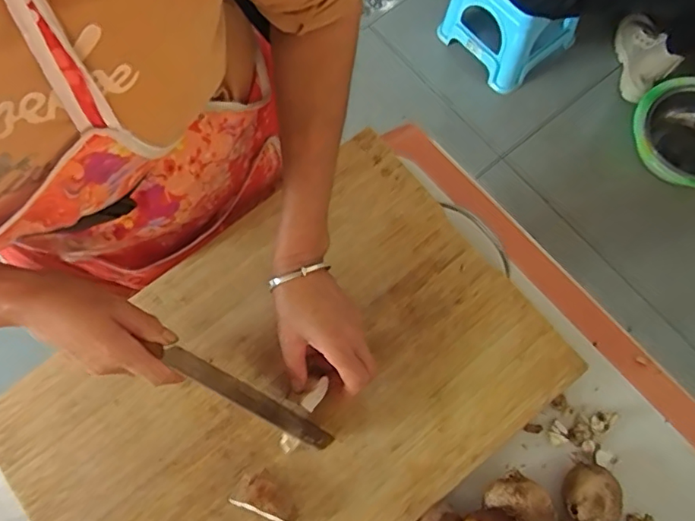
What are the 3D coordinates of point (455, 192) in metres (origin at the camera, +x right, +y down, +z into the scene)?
(0.117, -0.074, 0.574)

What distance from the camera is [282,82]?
16.17 inches

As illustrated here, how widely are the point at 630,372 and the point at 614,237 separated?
40.05 inches

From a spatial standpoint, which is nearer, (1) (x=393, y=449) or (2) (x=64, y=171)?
(2) (x=64, y=171)

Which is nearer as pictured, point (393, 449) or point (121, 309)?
point (121, 309)

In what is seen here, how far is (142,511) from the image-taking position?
1.580 ft

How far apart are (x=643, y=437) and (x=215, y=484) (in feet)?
1.295

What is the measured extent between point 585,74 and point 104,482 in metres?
1.495

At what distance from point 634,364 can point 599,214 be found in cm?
105.9

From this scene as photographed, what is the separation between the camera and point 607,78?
1428 millimetres

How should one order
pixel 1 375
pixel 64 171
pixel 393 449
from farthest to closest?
1. pixel 1 375
2. pixel 393 449
3. pixel 64 171

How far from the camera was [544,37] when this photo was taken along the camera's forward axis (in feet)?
4.523

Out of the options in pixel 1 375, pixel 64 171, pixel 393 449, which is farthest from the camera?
pixel 1 375

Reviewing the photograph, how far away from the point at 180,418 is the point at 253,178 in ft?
0.801

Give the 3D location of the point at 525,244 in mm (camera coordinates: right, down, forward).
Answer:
(186, -16, 552)

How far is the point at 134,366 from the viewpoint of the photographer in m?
0.416

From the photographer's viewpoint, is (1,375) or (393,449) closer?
(393,449)

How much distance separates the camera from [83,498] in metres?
0.480

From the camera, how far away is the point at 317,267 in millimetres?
451

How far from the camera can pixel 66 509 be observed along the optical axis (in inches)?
18.82

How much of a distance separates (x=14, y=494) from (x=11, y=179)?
0.375m

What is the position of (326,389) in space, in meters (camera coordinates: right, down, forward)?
(-0.019, 0.118, 0.486)

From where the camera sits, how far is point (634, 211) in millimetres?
1419
